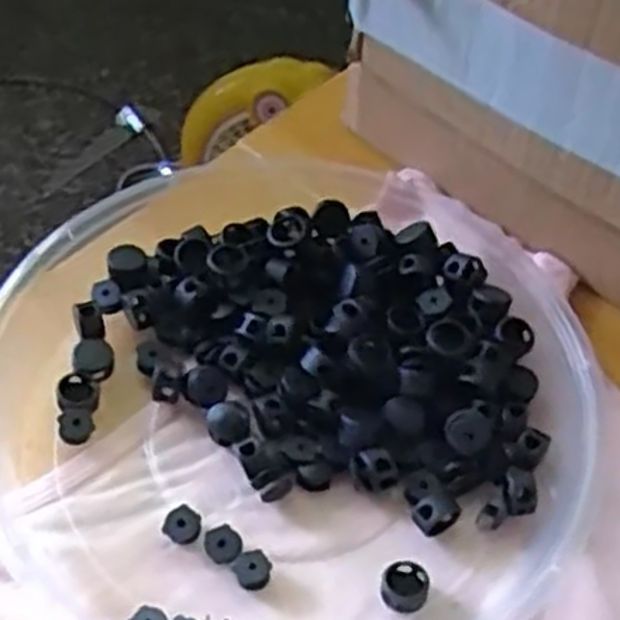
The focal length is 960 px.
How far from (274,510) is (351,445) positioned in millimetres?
39

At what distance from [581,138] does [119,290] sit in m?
0.20

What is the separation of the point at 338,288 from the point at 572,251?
11.5cm

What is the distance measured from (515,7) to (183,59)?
99.2cm

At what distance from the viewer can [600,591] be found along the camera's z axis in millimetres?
348

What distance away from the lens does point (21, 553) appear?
1.143 ft

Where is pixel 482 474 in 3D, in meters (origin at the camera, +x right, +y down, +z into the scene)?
(0.067, 0.064, 0.372)

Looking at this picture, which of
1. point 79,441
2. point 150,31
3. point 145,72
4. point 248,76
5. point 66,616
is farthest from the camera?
point 150,31

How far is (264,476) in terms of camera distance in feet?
1.18

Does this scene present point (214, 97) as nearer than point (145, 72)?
Yes

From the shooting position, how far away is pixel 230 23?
1.30 m

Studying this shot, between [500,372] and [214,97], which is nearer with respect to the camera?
[500,372]

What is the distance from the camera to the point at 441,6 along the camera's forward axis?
0.41 meters

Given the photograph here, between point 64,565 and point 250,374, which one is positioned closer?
point 64,565

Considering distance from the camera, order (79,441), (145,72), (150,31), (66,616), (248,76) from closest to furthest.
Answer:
(66,616) < (79,441) < (248,76) < (145,72) < (150,31)

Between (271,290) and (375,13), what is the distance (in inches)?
5.24

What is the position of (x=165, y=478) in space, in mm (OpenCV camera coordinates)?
(-57, 66, 373)

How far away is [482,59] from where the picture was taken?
0.41 metres

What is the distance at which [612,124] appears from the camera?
1.225 ft

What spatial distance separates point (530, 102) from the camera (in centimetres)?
39.9

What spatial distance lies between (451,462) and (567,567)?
5.8 centimetres

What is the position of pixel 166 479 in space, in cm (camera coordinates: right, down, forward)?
(-5.6, 6.7, 37.3)

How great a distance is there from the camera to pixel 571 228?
42.8 centimetres
